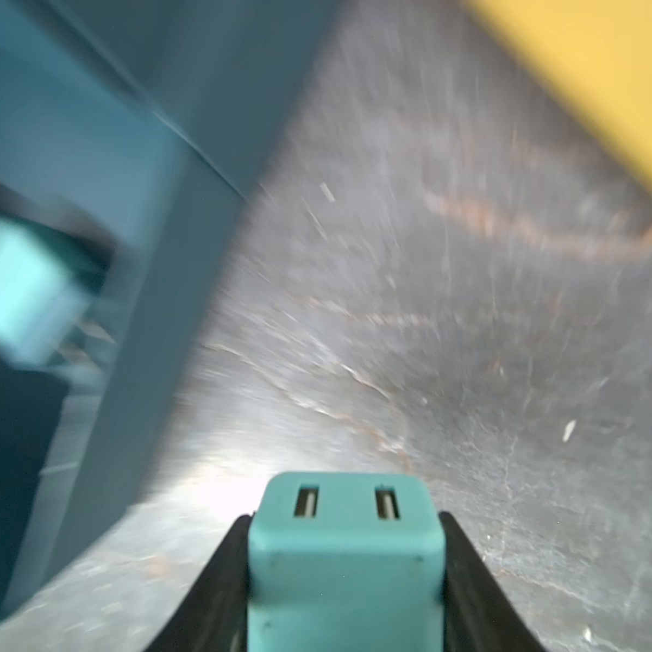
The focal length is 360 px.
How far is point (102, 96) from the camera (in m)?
0.168
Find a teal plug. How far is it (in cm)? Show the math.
Location: (344, 533)
Endpoints: (248, 562), (444, 562)
Size in pixels = 444 − 248 = 196 px
Physical size ≈ 4.0 cm
Distance from the camera = focal length × physical size ÷ size in pixels = 360 × 4.0 ÷ 196 = 7.3 cm
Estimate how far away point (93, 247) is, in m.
0.171
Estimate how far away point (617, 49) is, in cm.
15.4
